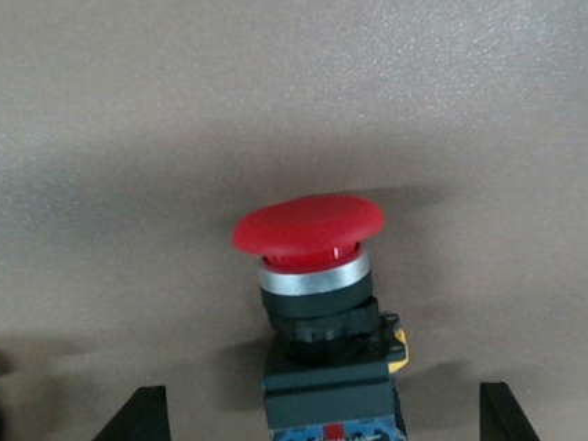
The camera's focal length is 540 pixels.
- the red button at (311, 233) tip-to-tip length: 39 mm
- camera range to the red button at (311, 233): 137 mm
